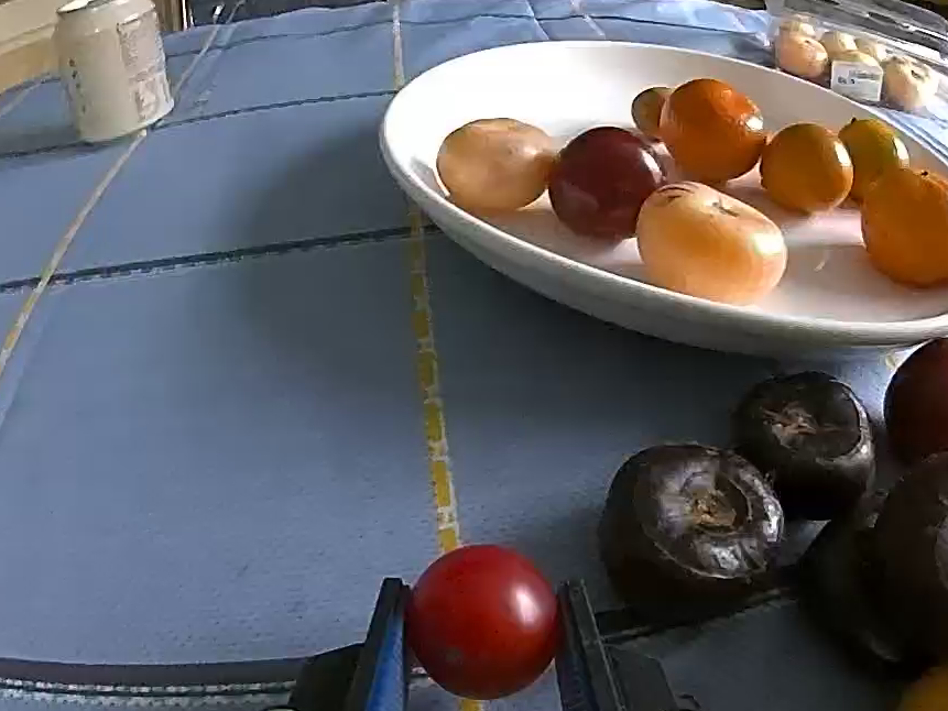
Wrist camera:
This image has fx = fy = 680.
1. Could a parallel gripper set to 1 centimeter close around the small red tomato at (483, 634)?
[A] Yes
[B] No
B
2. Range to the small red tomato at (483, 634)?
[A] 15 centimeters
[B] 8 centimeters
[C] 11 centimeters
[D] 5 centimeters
C
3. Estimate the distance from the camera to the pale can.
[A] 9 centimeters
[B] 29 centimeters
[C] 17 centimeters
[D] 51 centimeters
B
